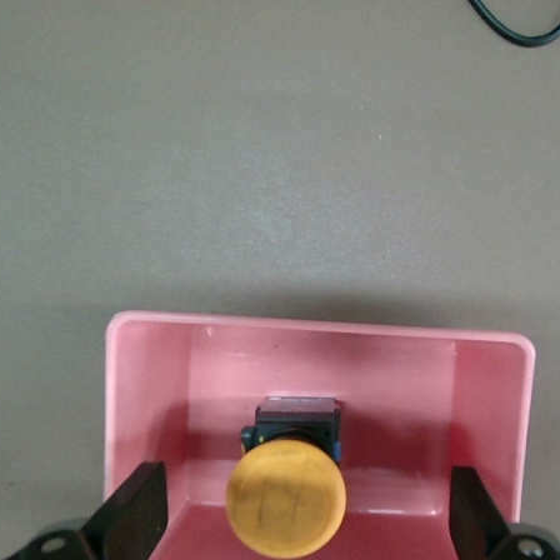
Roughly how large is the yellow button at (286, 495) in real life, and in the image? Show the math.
Physical size ~ 3.8 cm
Edge pixels: (286, 439), (286, 558)
Size in the image = 558 - 439 = 119 px
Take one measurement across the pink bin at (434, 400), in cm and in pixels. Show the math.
Physical size ~ 14.2 cm
Edge pixels: (107, 455), (523, 459)
Size in the image = sqrt((523 - 107)**2 + (459 - 455)**2) = 416 px
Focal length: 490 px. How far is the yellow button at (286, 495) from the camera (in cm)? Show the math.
Depth = focal length * physical size / size in the image = 490 * 3.8 / 119 = 15.6 cm
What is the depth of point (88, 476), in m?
0.23
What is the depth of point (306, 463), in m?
0.15
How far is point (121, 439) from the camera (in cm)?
16.5
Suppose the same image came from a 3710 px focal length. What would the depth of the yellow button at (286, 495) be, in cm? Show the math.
Depth = focal length * physical size / size in the image = 3710 * 3.8 / 119 = 118.5 cm
